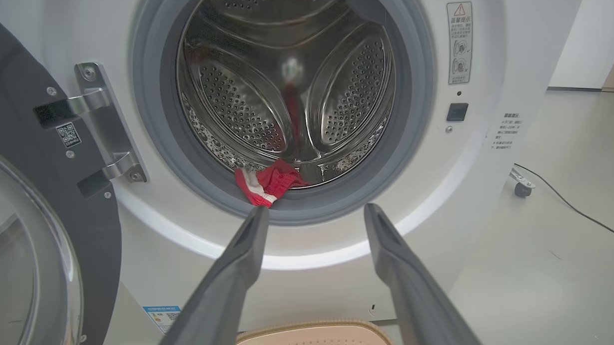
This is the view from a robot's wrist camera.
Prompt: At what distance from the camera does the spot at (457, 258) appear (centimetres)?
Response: About 38.8 cm.

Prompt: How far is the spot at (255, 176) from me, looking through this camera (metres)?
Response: Estimated at 0.376 m.

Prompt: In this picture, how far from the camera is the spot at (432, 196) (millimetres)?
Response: About 328 mm from the camera.

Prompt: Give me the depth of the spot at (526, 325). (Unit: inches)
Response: Somewhere near 19.3 in.

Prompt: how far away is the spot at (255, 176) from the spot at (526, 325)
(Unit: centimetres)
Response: approx 64.4 cm

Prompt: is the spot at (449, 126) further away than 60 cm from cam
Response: no

